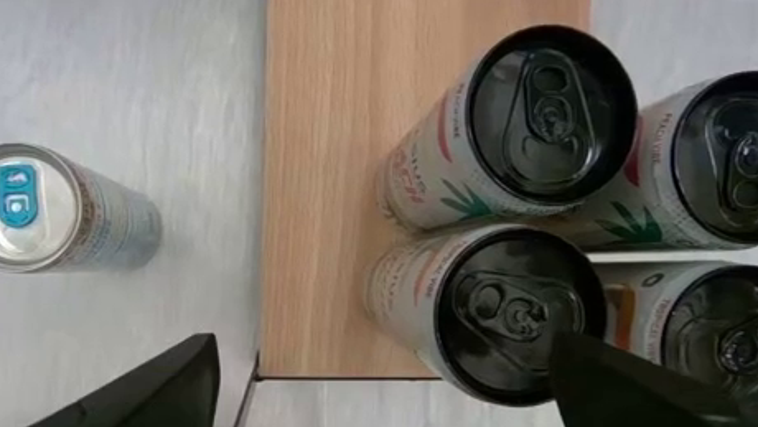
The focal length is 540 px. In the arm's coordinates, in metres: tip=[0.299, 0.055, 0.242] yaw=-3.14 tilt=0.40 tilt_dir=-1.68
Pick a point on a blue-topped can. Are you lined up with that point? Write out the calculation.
Blue-topped can: pixel (45, 218)
Spot straight below the gripper: (336, 323)
Gap right in the picture ≈ -0.121 m
Gap up in the picture ≈ 0.045 m
Picture right, in the arm's axes = (cos(yaw), sin(yaw)) = (cos(-3.14), sin(-3.14)) = (-1.000, -0.002)
Picture up, in the arm's axes = (-sin(yaw), cos(yaw)) = (0.002, -1.000)
Move = gap right * picture right + gap up * picture up = -0.121 * (-1.000, -0.002) + 0.045 * (0.002, -1.000) = (0.121, -0.045) m
New position = tip + move = (0.299, 0.055) + (0.121, -0.045) = (0.420, 0.010) m
Length of the move = sqrt(0.121^2 + (-0.045)^2) = 0.129 m
Lined up (within 0.02 m)? 0.129 >= 0.02, so no
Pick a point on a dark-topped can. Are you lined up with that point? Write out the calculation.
Dark-topped can: pixel (722, 185)
Spot straight below the gripper: (336, 323)
Gap right in the picture ≈ 0.114 m
Gap up in the picture ≈ 0.050 m
Picture right, in the arm's axes = (cos(yaw), sin(yaw)) = (cos(-3.14), sin(-3.14)) = (-1.000, -0.002)
Picture up, in the arm's axes = (-sin(yaw), cos(yaw)) = (0.002, -1.000)
Move = gap right * picture right + gap up * picture up = 0.114 * (-1.000, -0.002) + 0.050 * (0.002, -1.000) = (-0.114, -0.050) m
New position = tip + move = (0.299, 0.055) + (-0.114, -0.050) = (0.185, 0.005) m
Length of the move = sqrt((-0.114)^2 + (-0.050)^2) = 0.124 m
Lined up (within 0.02 m)? 0.124 >= 0.02, so no
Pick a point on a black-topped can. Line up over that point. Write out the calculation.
Black-topped can: pixel (518, 145)
Spot straight below the gripper: (336, 323)
Gap right in the picture ≈ 0.047 m
Gap up in the picture ≈ 0.060 m
Picture right, in the arm's axes = (cos(yaw), sin(yaw)) = (cos(-3.14), sin(-3.14)) = (-1.000, -0.002)
Picture up, in the arm's axes = (-sin(yaw), cos(yaw)) = (0.002, -1.000)
Move = gap right * picture right + gap up * picture up = 0.047 * (-1.000, -0.002) + 0.060 * (0.002, -1.000) = (-0.047, -0.060) m
New position = tip + move = (0.299, 0.055) + (-0.047, -0.060) = (0.252, -0.005) m
Length of the move = sqrt((-0.047)^2 + (-0.060)^2) = 0.076 m
Lined up before the move (within 0.02 m)? 0.076 >= 0.02, so no
